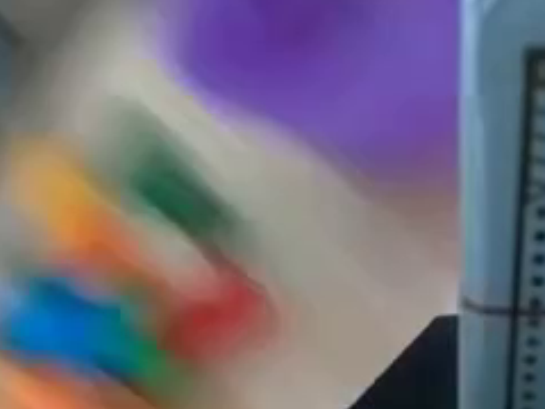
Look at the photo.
Operator: 100 centimeters: is pixel (191, 176) farther than that from the camera?
Robot: no
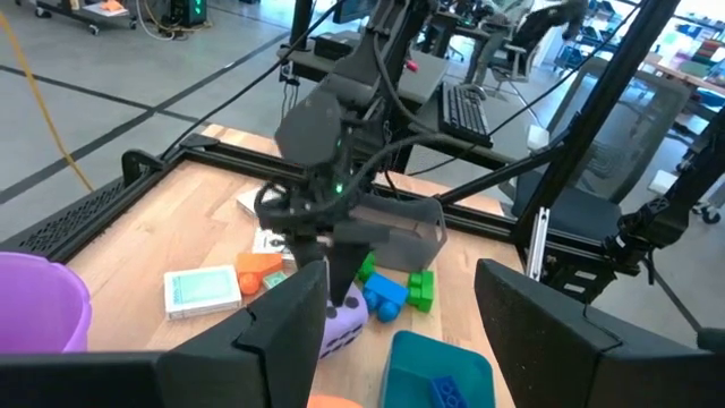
Operator: 100 centimeters: is pixel (588, 109) farther than that from the camera?
Robot: no
